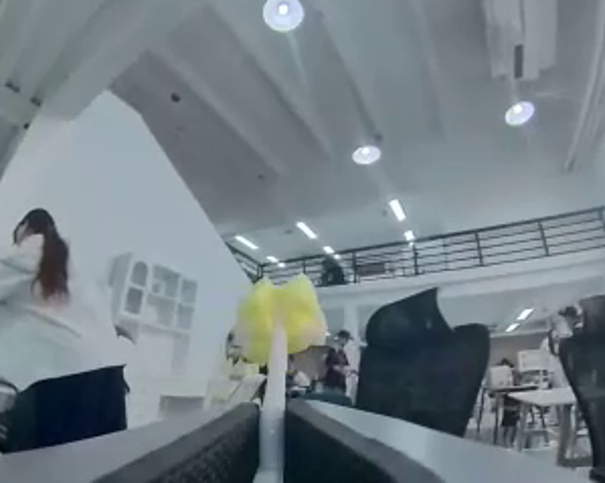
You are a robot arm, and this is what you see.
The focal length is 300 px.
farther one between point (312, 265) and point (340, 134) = Point (312, 265).
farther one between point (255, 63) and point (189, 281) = Point (255, 63).
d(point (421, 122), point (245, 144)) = 3.73 meters.
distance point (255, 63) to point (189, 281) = 3.94 meters.
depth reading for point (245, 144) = 6.55 meters.
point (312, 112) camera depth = 5.86 meters.
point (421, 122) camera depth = 5.74 meters.
